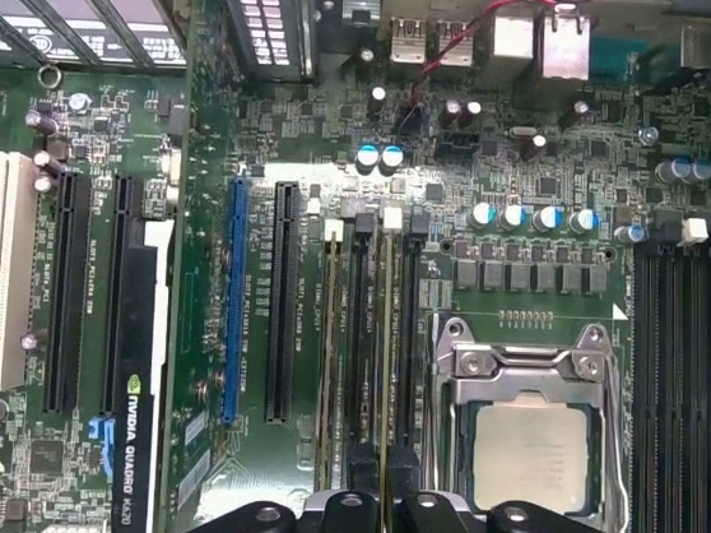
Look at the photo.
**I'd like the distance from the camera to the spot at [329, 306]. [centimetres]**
about 18.9 cm

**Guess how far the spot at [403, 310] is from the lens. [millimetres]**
about 195 mm

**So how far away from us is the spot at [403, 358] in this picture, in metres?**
about 0.194 m

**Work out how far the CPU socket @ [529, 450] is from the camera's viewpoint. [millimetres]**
about 190 mm

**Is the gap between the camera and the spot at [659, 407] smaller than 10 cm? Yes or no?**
no

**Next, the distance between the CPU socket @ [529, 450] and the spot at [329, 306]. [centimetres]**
about 9.3 cm

